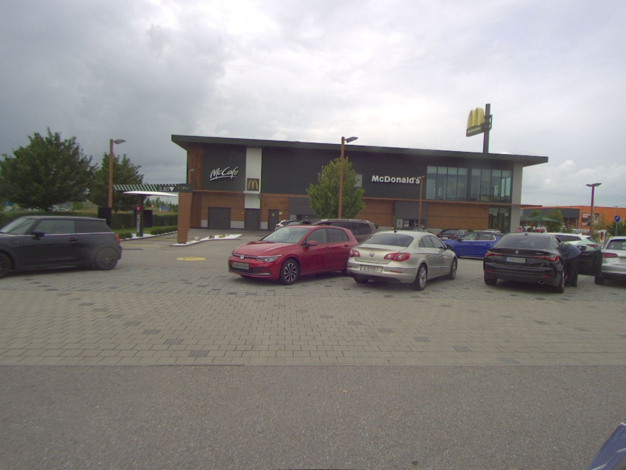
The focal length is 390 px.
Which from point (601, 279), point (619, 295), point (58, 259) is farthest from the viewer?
point (601, 279)

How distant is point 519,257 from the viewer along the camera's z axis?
31.0ft

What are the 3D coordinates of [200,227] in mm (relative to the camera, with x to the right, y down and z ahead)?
(-11972, -776, 41870)

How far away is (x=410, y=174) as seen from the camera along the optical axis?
1697 inches

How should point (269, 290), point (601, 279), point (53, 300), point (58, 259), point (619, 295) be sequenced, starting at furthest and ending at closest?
point (601, 279) → point (58, 259) → point (619, 295) → point (269, 290) → point (53, 300)

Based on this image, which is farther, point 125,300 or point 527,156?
point 527,156

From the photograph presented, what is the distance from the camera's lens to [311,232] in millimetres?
10357

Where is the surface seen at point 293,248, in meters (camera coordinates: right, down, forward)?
(-0.48, 0.31, 9.56)

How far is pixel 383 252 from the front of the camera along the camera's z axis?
8.87 meters

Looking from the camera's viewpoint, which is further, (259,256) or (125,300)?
(259,256)

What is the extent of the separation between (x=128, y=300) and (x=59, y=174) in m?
22.1

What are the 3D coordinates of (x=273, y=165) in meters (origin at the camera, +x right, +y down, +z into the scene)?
(-4.27, -7.20, 41.98)

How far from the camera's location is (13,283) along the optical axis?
8.33 m

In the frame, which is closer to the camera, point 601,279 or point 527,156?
point 601,279

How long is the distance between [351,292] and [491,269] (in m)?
3.97

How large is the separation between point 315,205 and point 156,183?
8.71m

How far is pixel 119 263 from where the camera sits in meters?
12.3

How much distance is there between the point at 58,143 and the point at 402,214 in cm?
3135

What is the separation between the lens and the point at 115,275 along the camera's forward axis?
9.95 meters

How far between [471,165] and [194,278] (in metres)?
40.7

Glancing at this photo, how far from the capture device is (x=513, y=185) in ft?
144

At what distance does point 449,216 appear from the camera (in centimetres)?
4370

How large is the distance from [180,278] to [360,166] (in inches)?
1377
